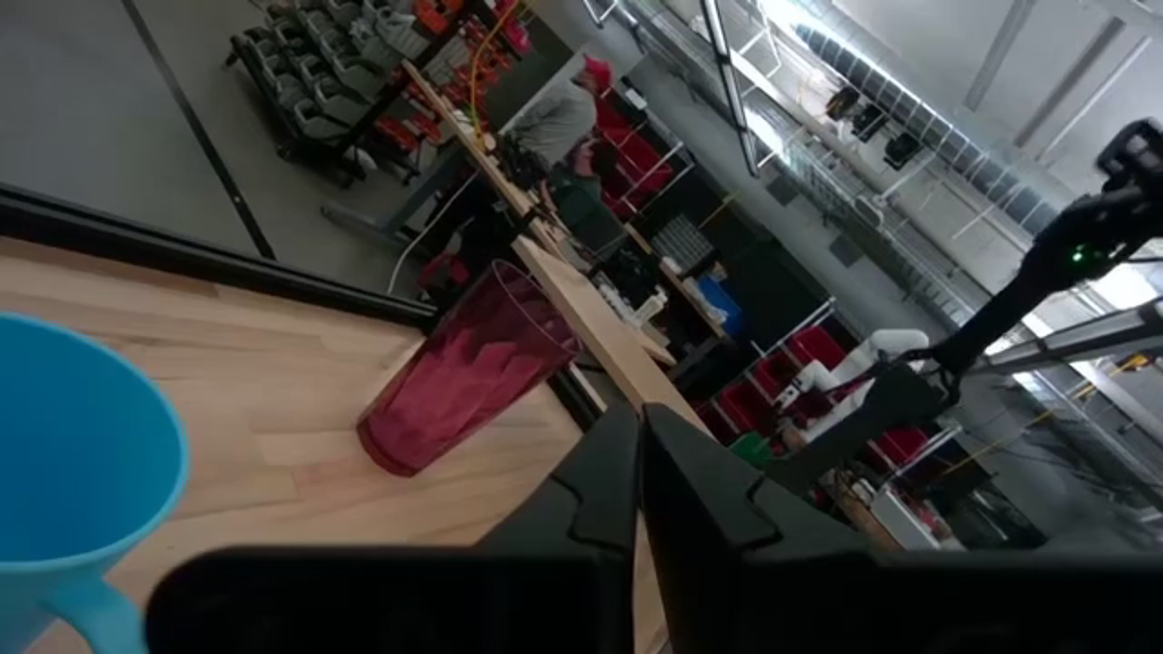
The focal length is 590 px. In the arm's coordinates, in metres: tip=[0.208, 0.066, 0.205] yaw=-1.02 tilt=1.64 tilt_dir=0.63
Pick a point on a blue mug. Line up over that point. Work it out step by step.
Blue mug: pixel (95, 456)
Going straight down, the gripper lands: below the image
Gap right in the image ≈ -0.082 m
Gap up in the image ≈ 0.079 m
Image right, in the arm's axes = (cos(yaw), sin(yaw)) = (cos(-1.02), sin(-1.02)) = (0.523, -0.852)
Image up, in the arm's axes = (-sin(yaw), cos(yaw)) = (0.852, 0.523)
Move = gap right × image right + gap up × image up = -0.082 × (0.523, -0.852) + 0.079 × (0.852, 0.523) = (0.024, 0.111) m
New position = tip + move = (0.208, 0.066) + (0.024, 0.111) = (0.232, 0.177) m
Length of the move = √(0.024² + 0.111²) = 0.114 m
Lined up before moving (within 0.02 m)? 0.114 ≥ 0.02, so no
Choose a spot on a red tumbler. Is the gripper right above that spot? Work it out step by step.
Red tumbler: pixel (502, 342)
Going straight down, the gripper lands: below the image
Gap right in the image ≈ -0.002 m
Gap up in the image ≈ 0.277 m
Image right, in the arm's axes = (cos(yaw), sin(yaw)) = (cos(-1.02), sin(-1.02)) = (0.523, -0.852)
Image up, in the arm's axes = (-sin(yaw), cos(yaw)) = (0.852, 0.523)
Move = gap right × image right + gap up × image up = -0.002 × (0.523, -0.852) + 0.277 × (0.852, 0.523) = (0.235, 0.147) m
New position = tip + move = (0.208, 0.066) + (0.235, 0.147) = (0.443, 0.213) m
Length of the move = √(0.235² + 0.147²) = 0.277 m
Lined up (within 0.02 m)? 0.277 ≥ 0.02, so no
